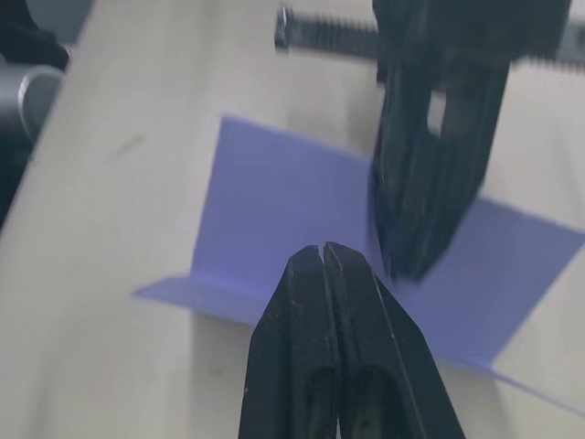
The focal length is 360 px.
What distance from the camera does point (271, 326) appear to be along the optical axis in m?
0.064

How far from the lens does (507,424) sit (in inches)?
5.77

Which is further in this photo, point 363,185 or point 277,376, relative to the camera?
point 363,185

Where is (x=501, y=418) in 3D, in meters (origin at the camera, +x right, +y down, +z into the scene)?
(0.087, 0.083, 0.147)

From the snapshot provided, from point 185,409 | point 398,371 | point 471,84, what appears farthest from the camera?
point 185,409

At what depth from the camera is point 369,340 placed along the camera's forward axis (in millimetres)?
60

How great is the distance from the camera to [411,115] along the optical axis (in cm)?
10.7

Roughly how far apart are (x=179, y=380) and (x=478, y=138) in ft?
0.473

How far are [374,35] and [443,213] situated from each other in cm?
6.6

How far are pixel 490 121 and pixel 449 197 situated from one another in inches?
0.97

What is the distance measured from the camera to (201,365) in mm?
152

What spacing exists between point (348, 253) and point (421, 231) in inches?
1.55

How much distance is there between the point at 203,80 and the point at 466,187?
0.161m

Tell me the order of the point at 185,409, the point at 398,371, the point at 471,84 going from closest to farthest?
the point at 398,371 → the point at 471,84 → the point at 185,409

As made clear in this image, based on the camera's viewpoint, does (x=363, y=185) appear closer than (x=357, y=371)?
No

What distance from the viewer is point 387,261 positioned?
11.6cm

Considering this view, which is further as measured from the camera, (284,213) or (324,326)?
(284,213)

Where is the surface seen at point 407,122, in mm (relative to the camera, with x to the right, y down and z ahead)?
(34, -29, 107)

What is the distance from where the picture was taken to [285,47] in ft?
0.408

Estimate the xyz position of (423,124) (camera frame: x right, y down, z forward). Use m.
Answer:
(0.039, -0.028, 0.107)

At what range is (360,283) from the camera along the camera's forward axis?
0.231 ft

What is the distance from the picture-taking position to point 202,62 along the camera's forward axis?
211 mm

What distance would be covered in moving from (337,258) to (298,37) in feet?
0.281
